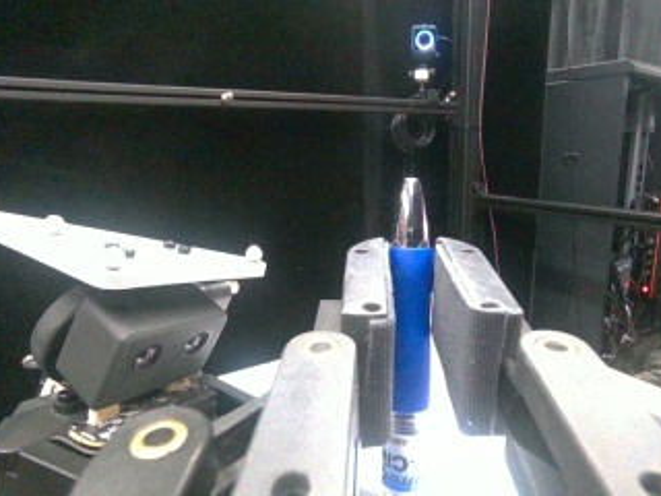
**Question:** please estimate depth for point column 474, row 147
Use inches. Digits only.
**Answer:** 55.1

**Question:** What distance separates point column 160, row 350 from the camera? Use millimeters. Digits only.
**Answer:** 149

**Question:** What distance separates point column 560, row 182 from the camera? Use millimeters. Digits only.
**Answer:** 1437

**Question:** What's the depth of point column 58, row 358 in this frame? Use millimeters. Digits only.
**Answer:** 141

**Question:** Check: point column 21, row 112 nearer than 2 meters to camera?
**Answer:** Yes

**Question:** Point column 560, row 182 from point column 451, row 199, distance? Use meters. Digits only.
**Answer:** 0.367

